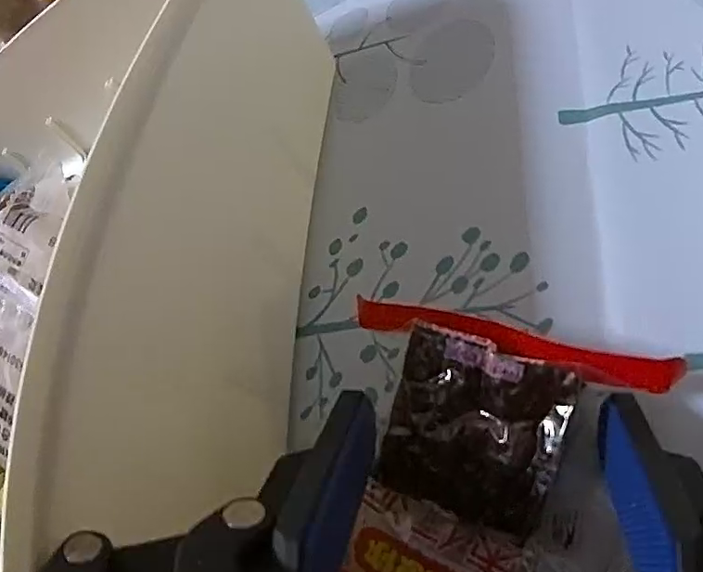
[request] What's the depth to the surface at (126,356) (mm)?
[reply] 106 mm
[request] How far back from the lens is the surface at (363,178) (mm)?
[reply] 191 mm
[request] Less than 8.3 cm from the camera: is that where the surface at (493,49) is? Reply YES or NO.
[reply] NO
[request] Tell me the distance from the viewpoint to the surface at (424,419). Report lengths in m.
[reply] 0.13 m
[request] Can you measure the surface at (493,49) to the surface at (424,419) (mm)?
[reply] 137 mm
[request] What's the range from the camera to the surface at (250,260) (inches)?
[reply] 6 in
